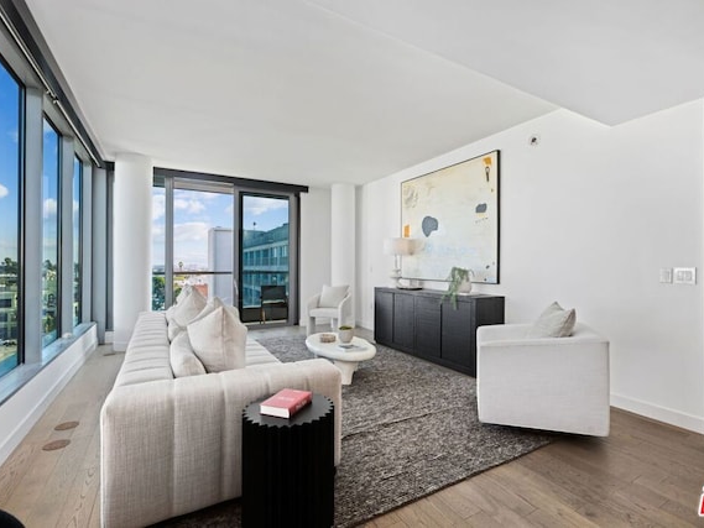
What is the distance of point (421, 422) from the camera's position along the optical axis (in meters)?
2.68

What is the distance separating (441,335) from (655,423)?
6.51ft

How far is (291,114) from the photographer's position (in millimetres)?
3654

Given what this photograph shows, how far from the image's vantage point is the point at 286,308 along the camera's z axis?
7000mm

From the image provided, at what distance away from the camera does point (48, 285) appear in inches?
153

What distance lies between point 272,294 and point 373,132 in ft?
12.6

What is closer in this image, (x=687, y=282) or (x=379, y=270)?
(x=687, y=282)

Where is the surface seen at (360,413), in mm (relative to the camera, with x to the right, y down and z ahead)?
(70, 1152, 2841)

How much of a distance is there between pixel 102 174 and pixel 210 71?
3751 millimetres

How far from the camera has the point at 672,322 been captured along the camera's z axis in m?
2.71

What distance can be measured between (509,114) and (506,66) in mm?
1488

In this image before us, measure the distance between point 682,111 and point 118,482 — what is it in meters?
4.09

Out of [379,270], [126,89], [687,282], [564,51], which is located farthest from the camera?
[379,270]

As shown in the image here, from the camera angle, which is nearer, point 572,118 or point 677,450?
point 677,450

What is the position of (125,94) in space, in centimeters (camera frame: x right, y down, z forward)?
(-199, -149, 332)

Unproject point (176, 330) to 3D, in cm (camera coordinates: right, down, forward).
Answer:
(-137, 52, 293)

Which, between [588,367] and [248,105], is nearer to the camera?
[588,367]

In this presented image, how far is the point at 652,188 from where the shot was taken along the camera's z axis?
282cm

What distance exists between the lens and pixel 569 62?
2137 millimetres

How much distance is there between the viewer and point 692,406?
2587 mm

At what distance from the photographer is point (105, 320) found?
216 inches

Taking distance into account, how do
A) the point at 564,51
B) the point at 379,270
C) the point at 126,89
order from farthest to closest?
the point at 379,270, the point at 126,89, the point at 564,51

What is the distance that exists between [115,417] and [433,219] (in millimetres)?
4294
